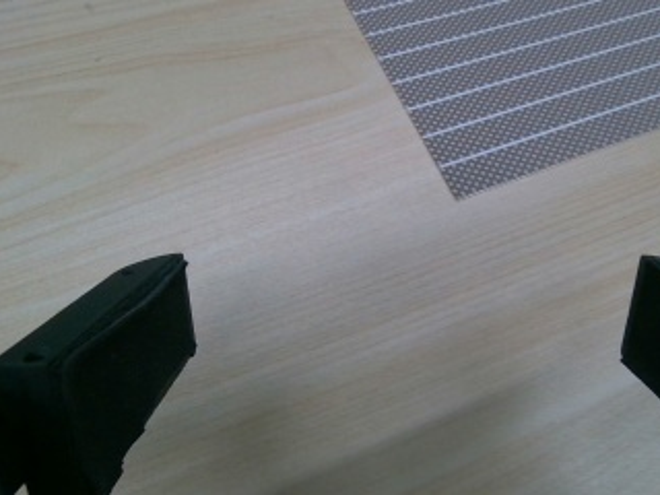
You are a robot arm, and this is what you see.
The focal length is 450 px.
The real-world distance between the spot at [333, 116] and the spot at [427, 265] is approximately 6.3 centimeters.
Measured from the camera, the spot at [427, 265] is 13.1 centimeters away.
In this photo, of the spot at [149, 434] and the spot at [104, 40], the one closer to the camera is the spot at [149, 434].
Measured in 3D, the distance from the spot at [331, 425] to the spot at [104, 40] is 16.1 centimeters.
Measured from the camera, the spot at [331, 425] is 11.4 centimeters away.
The spot at [225, 192] has a depth from the camera of 14.4 centimeters.
Along the camera's viewing axis, the spot at [644, 242] is 13.1 centimeters out.
